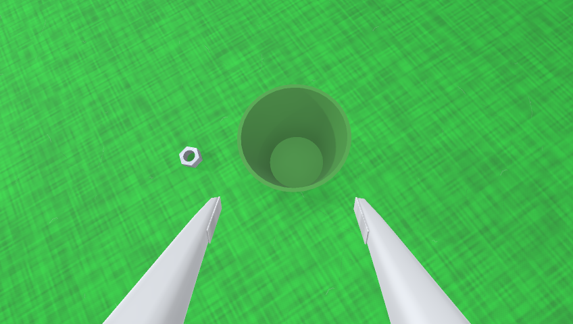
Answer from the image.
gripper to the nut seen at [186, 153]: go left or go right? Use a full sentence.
The nut seen at [186, 153] lies to the gripper's left.

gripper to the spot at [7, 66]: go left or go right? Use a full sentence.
The spot at [7, 66] lies to the gripper's left.

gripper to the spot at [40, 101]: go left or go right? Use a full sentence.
The spot at [40, 101] lies to the gripper's left.

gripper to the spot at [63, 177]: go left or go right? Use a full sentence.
The spot at [63, 177] lies to the gripper's left.

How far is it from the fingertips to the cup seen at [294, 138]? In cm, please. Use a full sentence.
The straight-line distance between the gripper tips and the cup seen at [294, 138] is 15.9 centimeters.

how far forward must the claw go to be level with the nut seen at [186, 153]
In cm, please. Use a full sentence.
Along the tool axis, the nut seen at [186, 153] sits beyond the tool tip by 14.7 centimeters.

